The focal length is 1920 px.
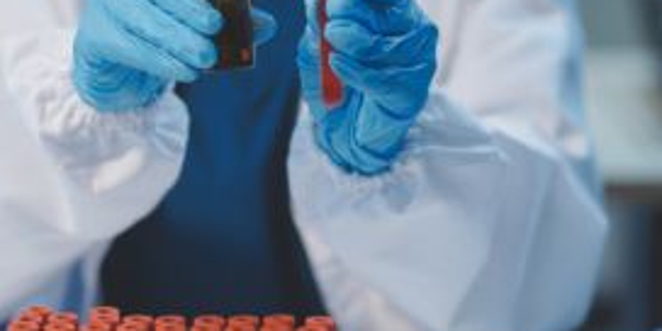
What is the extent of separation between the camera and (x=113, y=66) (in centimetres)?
133

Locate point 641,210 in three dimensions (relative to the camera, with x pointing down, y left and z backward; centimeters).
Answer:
(6, -38, -237)

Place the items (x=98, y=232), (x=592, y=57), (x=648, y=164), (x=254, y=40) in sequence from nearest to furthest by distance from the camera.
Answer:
(x=254, y=40)
(x=98, y=232)
(x=648, y=164)
(x=592, y=57)

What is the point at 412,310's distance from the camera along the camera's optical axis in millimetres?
1561

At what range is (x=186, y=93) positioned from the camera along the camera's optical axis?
167cm

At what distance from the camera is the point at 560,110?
1639mm

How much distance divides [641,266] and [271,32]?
120cm

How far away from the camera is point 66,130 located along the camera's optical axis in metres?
1.42

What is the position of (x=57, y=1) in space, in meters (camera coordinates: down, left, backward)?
(-0.14, 0.24, -1.68)

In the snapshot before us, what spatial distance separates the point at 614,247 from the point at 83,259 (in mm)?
1942

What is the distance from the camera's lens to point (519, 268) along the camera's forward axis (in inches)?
61.5

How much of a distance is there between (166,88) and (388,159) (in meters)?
0.17

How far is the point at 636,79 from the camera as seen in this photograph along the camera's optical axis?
2798 mm

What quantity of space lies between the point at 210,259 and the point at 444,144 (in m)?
0.30

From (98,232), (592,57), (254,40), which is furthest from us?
(592,57)

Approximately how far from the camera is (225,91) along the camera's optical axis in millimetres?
1661

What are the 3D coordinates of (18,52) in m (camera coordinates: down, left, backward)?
(-0.09, 0.24, -1.49)

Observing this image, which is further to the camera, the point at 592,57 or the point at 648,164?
the point at 592,57

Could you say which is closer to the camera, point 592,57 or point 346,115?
point 346,115

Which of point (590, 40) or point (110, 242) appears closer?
point (110, 242)

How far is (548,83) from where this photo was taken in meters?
1.64

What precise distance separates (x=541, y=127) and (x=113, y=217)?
0.38 m

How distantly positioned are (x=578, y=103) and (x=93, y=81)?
0.51 meters
